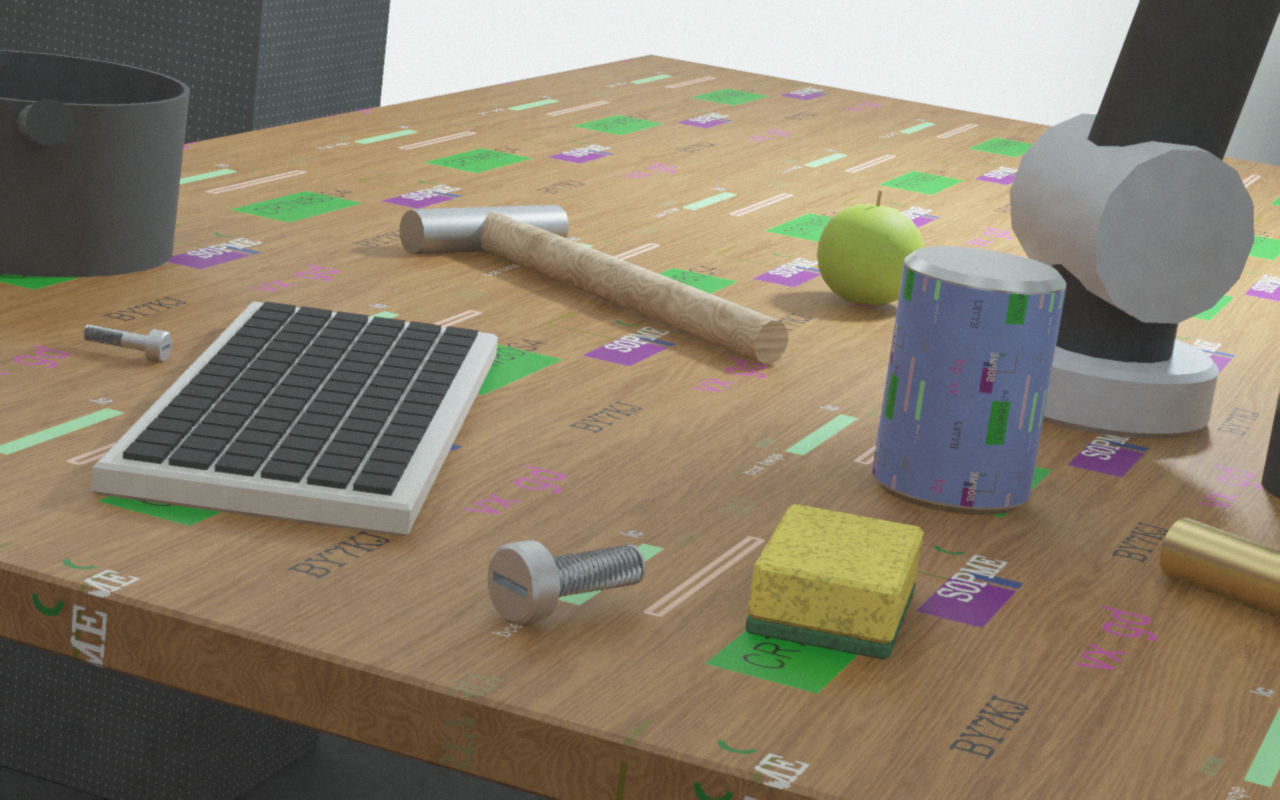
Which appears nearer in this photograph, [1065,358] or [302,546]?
[302,546]

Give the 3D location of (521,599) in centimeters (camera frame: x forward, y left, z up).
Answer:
(92.8, 4.4, -7.4)

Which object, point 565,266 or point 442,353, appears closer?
point 442,353

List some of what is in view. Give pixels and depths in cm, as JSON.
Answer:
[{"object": "bolt", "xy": [548, 579], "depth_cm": 92.5}, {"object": "can", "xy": [967, 379], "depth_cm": 112.2}]

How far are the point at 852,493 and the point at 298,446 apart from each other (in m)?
0.260

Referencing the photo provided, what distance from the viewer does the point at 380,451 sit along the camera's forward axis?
3.501ft

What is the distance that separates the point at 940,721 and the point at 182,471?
1.077ft

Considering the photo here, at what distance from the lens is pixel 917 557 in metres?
1.008

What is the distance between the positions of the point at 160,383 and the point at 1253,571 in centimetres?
50.8

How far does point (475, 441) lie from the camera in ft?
3.800

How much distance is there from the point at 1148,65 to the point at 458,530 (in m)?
0.485

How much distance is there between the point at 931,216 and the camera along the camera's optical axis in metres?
1.864

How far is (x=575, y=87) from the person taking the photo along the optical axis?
2270 millimetres

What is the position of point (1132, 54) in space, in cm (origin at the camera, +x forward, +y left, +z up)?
(130.6, -25.6, 18.0)

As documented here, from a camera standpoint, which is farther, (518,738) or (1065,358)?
(1065,358)

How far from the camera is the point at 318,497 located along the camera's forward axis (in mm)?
1013

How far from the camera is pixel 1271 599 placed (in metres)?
1.045

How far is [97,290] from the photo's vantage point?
134.2cm
